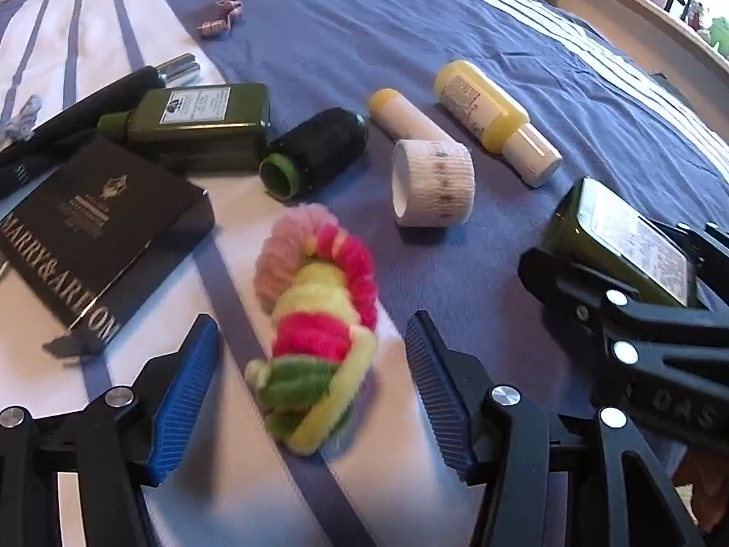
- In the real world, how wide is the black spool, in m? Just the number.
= 0.03
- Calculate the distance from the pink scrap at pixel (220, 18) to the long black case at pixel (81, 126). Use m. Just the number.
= 0.16
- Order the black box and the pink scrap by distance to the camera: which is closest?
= black box
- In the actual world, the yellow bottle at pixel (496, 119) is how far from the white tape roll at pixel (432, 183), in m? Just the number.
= 0.08
